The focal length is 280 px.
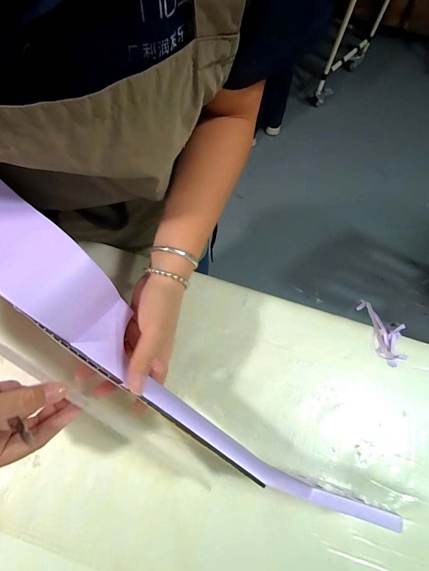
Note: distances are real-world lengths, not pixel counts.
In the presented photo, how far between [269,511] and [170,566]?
0.107 metres

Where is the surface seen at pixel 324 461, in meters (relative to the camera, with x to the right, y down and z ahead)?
(0.122, 0.196, 0.311)

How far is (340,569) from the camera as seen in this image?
0.281 metres

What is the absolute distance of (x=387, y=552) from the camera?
285 millimetres

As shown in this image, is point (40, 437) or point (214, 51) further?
point (40, 437)

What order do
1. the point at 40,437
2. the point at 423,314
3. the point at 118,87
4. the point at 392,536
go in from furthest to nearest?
the point at 423,314, the point at 392,536, the point at 40,437, the point at 118,87

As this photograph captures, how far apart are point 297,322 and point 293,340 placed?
27 mm

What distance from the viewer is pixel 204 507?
284 millimetres

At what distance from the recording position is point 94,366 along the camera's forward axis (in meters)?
0.250

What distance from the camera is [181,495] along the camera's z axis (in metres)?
0.288

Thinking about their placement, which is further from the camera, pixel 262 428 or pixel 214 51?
pixel 262 428

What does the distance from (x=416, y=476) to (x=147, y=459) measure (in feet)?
0.963

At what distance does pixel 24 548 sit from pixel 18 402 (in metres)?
0.171

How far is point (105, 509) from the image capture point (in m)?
0.283

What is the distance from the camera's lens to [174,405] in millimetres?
255

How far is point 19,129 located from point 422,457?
1.558 ft

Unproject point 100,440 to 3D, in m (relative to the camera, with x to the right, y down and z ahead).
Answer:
(-0.125, 0.171, 0.306)

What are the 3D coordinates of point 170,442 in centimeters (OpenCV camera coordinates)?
(-4.9, 17.3, 30.9)

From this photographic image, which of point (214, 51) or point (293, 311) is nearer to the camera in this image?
point (214, 51)

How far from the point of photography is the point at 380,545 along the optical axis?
284 millimetres

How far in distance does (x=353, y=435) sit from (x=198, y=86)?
378 mm

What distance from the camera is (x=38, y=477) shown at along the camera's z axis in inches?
11.44

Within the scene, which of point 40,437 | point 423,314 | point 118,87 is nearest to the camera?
point 118,87
